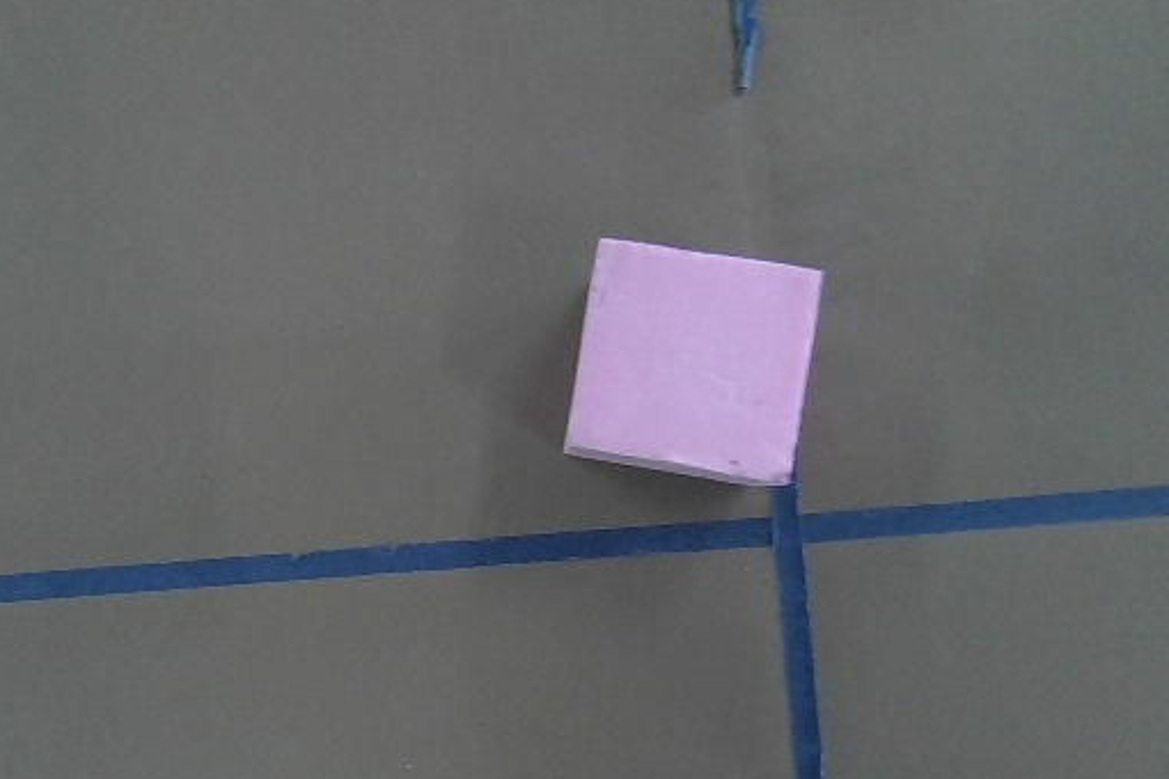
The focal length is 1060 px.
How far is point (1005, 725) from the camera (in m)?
0.350
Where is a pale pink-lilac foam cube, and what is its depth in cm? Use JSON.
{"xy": [695, 337], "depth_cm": 29.7}
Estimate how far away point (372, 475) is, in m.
0.365
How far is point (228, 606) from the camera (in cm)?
37.1
